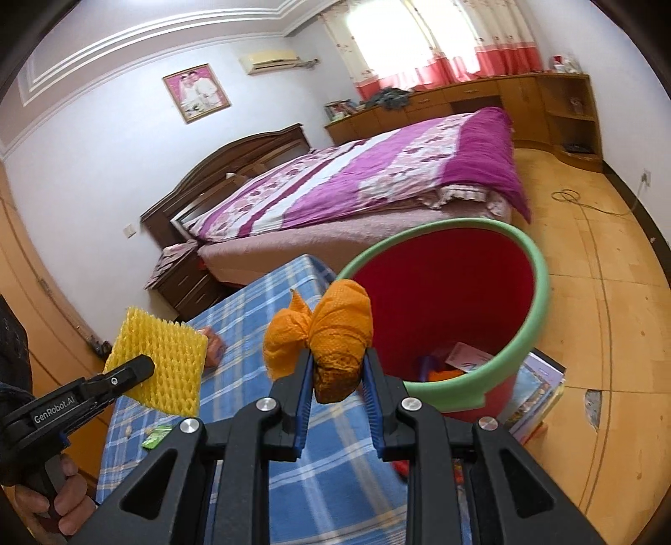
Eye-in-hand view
From the viewpoint of this photo, the spot at (128,287) is 1.6 m away.
From the viewpoint of this photo, the spot at (287,138) is 2.6 m away.
From the viewpoint of this photo, the spot at (388,280) is 0.4 m away.
From the viewpoint of this photo, the spot at (278,112) is 2.5 m away.
From the viewpoint of this photo, the spot at (266,75) is 2.2 m away.
